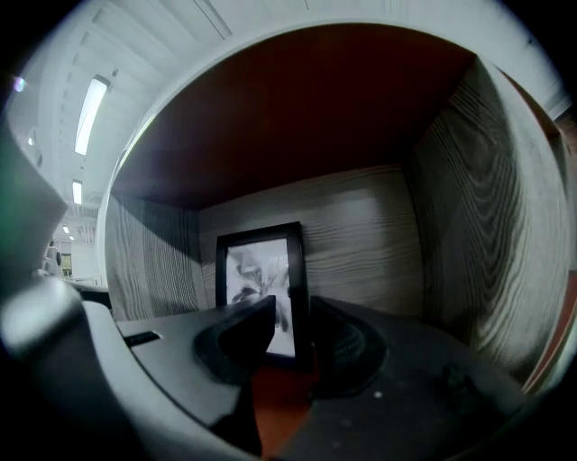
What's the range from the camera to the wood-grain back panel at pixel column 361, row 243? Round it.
around 5in
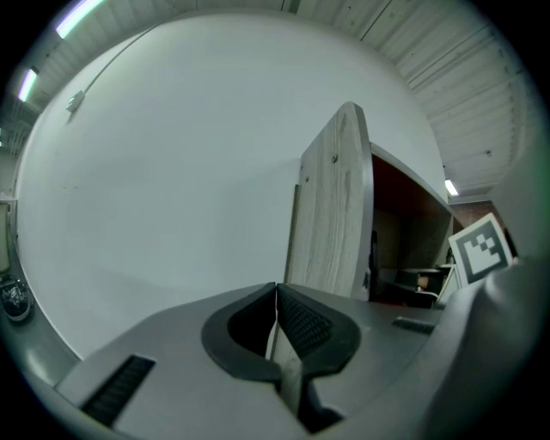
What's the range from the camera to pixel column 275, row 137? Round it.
around 8in
